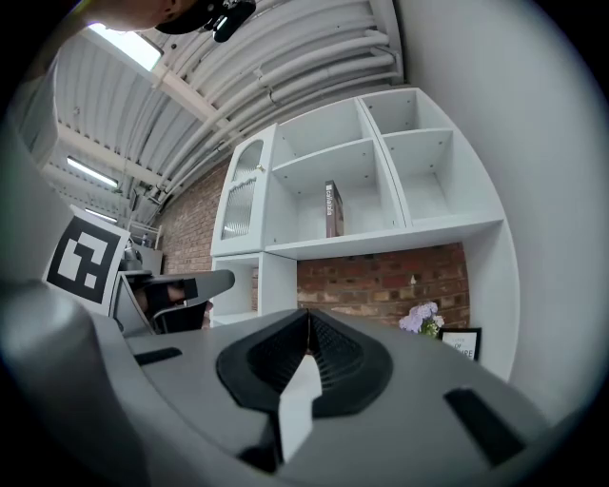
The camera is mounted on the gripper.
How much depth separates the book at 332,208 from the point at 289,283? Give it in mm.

92mm.

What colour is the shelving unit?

White

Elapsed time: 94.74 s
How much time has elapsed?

The elapsed time is 94.74 seconds.

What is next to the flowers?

A black-framed sign

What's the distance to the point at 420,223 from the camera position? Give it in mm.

277mm.

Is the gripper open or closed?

Closed

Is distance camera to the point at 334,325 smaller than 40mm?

Nope.

